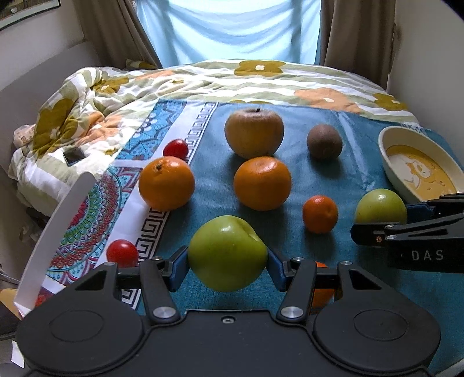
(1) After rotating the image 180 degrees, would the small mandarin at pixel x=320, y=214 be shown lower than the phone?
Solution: no
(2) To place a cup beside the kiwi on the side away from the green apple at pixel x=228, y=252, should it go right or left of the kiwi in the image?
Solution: right
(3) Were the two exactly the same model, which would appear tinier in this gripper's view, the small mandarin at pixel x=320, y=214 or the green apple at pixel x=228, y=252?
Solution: the small mandarin
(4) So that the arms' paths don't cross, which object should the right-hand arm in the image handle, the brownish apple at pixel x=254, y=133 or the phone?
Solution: the brownish apple
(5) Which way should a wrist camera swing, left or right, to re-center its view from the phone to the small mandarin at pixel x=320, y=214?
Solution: right
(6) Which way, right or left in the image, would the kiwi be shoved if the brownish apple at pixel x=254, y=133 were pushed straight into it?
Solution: right
